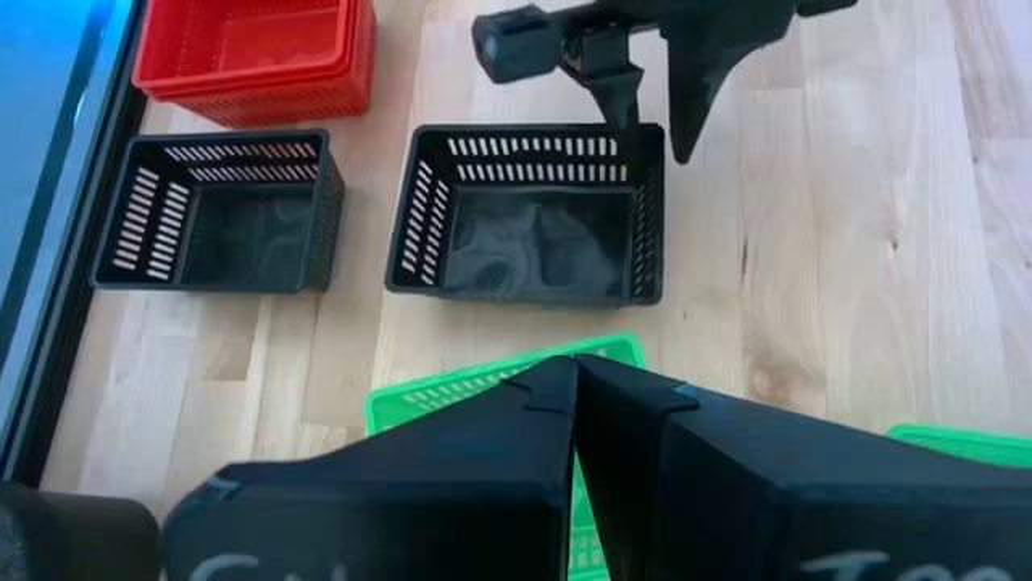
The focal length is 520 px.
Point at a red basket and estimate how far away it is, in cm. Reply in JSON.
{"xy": [302, 41], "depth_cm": 40.6}
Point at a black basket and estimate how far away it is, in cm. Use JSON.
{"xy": [223, 218], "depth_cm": 40.4}
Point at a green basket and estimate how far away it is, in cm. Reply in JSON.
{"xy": [395, 404], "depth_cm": 26.7}
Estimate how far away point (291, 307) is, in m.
0.356
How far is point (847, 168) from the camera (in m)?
0.310
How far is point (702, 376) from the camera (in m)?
0.292
